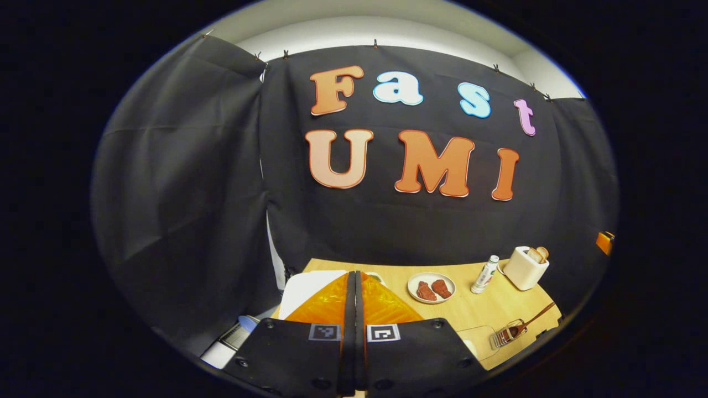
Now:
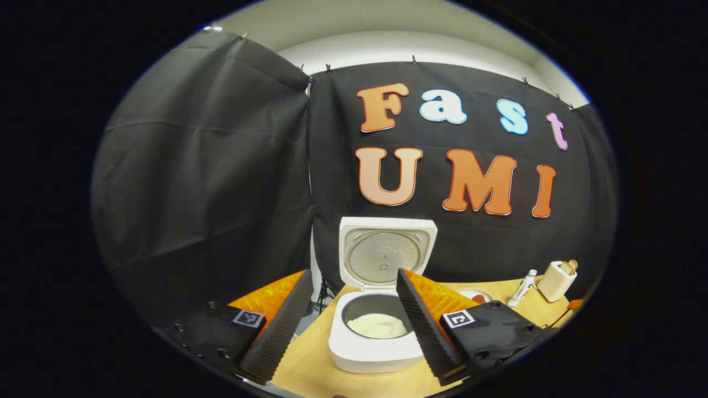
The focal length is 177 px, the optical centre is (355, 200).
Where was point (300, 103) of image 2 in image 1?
[252, 90]
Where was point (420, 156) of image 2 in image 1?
[370, 137]
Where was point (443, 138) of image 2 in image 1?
[397, 119]
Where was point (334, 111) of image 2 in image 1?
[286, 95]
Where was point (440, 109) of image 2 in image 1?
[395, 91]
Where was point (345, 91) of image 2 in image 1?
[300, 76]
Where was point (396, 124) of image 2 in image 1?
[347, 106]
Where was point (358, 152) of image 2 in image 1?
[308, 136]
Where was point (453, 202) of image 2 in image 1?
[406, 183]
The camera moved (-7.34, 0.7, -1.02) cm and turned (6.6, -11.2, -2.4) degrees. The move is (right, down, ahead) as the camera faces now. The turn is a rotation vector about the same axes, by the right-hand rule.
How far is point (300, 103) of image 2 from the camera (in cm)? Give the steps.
Match in image 1: (252, 90)
Lens distortion: too large to triangulate
Estimated depth ≈ 85.6 cm
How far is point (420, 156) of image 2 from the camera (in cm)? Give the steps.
Match in image 1: (370, 137)
Lens distortion: too large to triangulate
Estimated depth ≈ 74.9 cm
